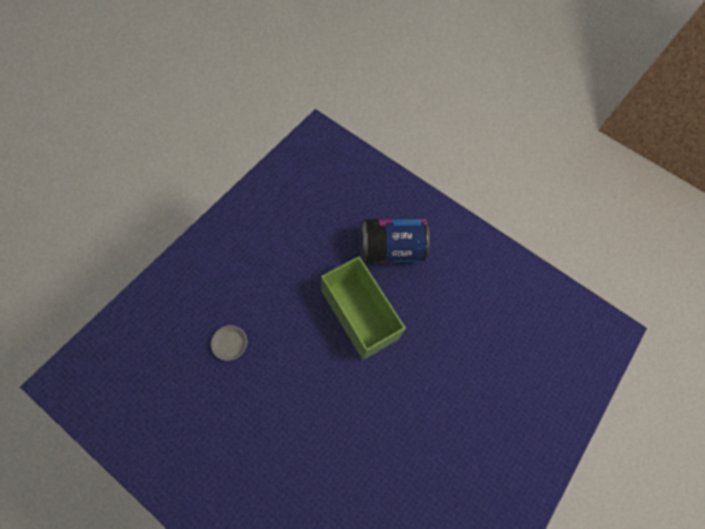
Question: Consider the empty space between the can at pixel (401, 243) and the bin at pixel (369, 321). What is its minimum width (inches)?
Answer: 0.5

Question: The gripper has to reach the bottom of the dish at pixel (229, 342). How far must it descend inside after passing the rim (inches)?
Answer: 0.4

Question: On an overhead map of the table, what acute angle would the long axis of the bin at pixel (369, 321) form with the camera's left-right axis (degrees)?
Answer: 59

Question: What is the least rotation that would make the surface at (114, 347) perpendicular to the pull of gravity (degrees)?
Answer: 0

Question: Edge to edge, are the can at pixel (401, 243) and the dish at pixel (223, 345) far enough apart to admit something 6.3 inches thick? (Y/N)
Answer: Y

